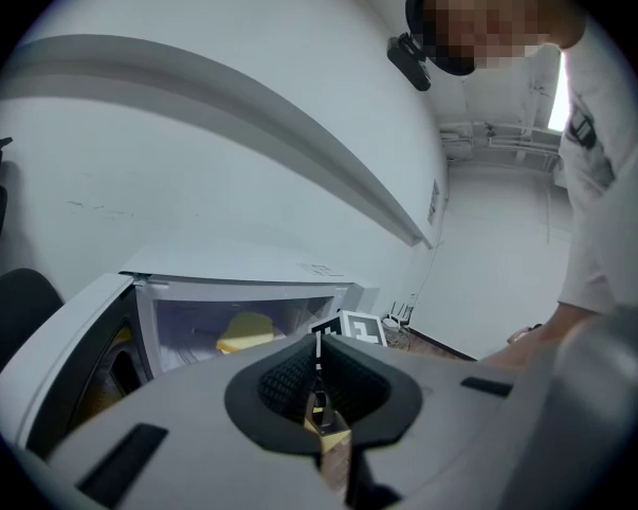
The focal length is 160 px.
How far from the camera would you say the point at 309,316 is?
35.1 cm

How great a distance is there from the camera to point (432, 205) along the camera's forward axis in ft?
5.785

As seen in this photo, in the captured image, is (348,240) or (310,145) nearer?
(310,145)

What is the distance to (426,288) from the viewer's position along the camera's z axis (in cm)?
228.1

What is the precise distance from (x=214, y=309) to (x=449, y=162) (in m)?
3.660

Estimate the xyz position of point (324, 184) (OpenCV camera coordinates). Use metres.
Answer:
(0.028, -0.378, 0.815)

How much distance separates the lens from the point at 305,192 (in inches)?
29.57

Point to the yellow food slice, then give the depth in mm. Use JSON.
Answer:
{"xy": [245, 328], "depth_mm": 321}

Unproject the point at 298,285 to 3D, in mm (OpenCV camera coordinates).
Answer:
(-30, 46, 237)

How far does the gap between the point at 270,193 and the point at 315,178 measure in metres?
0.262

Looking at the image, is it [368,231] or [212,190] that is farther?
[368,231]

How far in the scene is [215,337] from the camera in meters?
0.304

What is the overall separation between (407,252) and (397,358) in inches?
84.49

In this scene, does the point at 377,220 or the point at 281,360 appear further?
the point at 377,220

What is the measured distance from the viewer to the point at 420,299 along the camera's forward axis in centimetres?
230.3

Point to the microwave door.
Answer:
(65, 356)

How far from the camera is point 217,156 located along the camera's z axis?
0.467 meters

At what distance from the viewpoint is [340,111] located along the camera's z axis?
56.3 cm

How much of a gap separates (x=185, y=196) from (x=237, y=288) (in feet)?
1.658
